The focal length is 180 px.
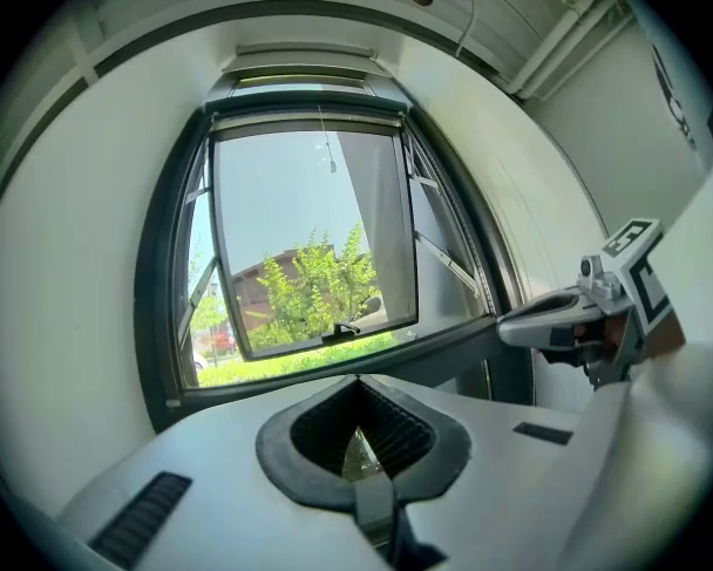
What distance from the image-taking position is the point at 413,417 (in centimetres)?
6.0

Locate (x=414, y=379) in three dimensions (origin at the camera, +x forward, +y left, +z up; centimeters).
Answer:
(28.1, -10.2, -16.5)

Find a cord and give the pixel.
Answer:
(333, 167)

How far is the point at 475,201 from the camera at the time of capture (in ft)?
1.300

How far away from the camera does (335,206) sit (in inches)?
21.17

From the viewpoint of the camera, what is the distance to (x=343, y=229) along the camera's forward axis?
558mm

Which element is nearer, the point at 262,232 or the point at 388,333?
the point at 262,232

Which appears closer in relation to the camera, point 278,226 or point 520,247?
point 520,247

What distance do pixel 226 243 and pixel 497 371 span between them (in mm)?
859

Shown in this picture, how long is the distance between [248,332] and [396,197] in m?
0.699

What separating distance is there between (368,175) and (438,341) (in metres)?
0.560

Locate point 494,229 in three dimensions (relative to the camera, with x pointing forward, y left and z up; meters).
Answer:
(0.372, -0.347, 0.144)

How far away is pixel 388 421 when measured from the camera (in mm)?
72

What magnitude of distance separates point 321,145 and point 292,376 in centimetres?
67.5

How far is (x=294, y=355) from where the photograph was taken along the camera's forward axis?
568mm

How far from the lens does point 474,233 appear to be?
393 mm

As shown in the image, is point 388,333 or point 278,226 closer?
point 278,226

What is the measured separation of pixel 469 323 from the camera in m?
0.334
